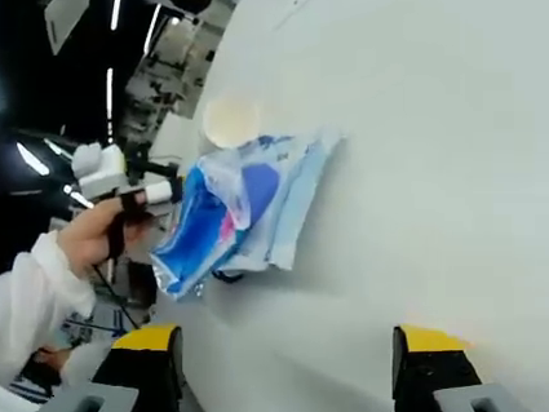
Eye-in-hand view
From the camera's viewpoint, the closer of the point at <287, 346> and the point at <430, 291> is the point at <430, 291>.
Seen from the camera, of the point at <246, 404> and the point at <89, 16> the further one is the point at <89, 16>.
Seen from the camera, the point at <111, 79> lies at a depth of 4155 millimeters.
Between the point at <116, 315> and the point at <335, 227>, the nearer to the camera turns out to be the point at <335, 227>.
